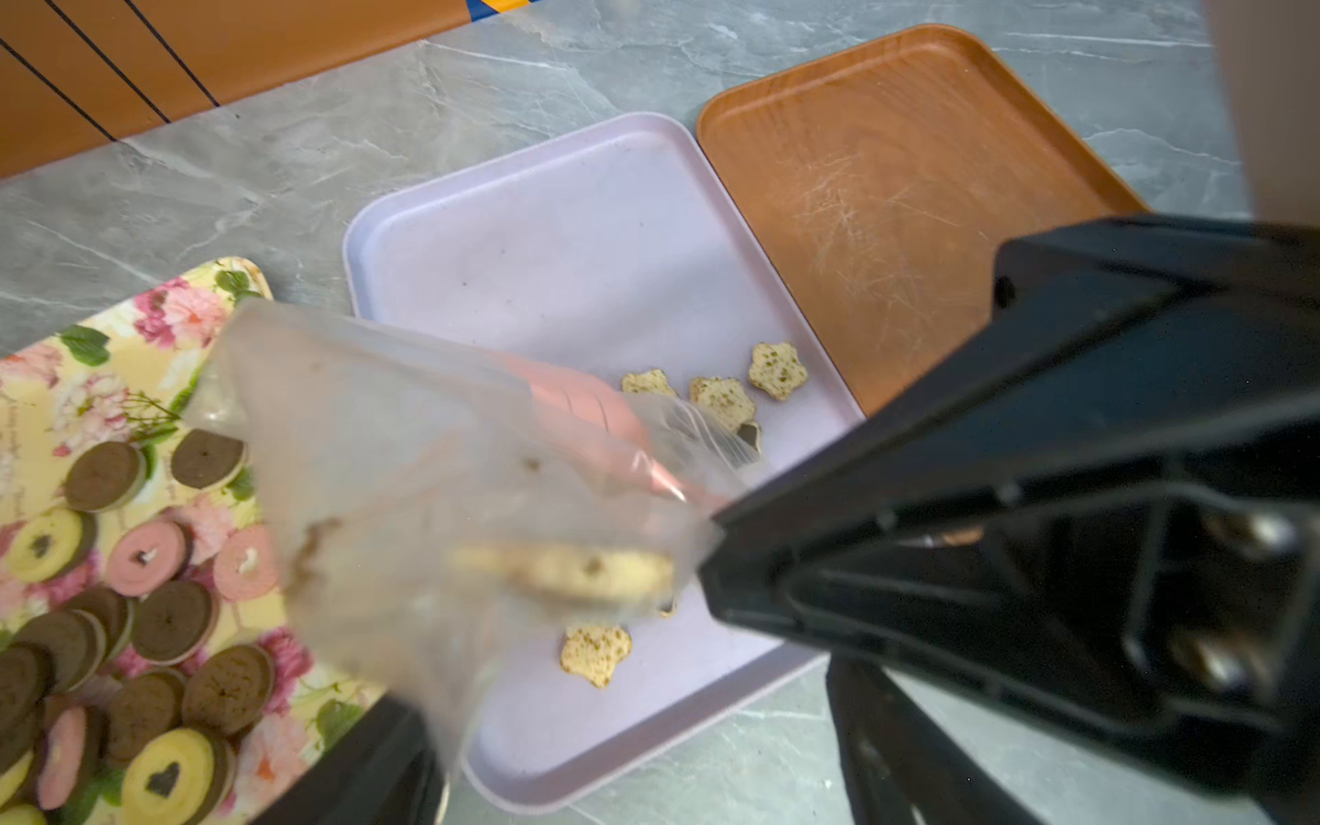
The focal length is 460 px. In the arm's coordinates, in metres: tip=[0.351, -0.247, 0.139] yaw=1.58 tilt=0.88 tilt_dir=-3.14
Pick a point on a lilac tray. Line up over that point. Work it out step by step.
Lilac tray: pixel (571, 236)
Spot straight below the gripper: (644, 642)
Offset right in the picture ≈ -0.043 m
Offset up in the picture ≈ 0.208 m
Picture right, in the arm's axes = (cos(yaw), sin(yaw)) = (cos(1.58), sin(1.58)) = (-0.009, 1.000)
Picture up, in the arm's axes = (-sin(yaw), cos(yaw)) = (-1.000, -0.009)
Move = offset right × picture right + offset up × picture up = -0.043 × (-0.009, 1.000) + 0.208 × (-1.000, -0.009) = (-0.208, -0.045) m
Goal = tip + move = (0.351, -0.247) + (-0.208, -0.045) = (0.143, -0.292) m
Distance to move = √((-0.208)² + (-0.045)²) = 0.213 m
Lined up to begin with (within 0.02 m)? 0.213 ≥ 0.02, so no
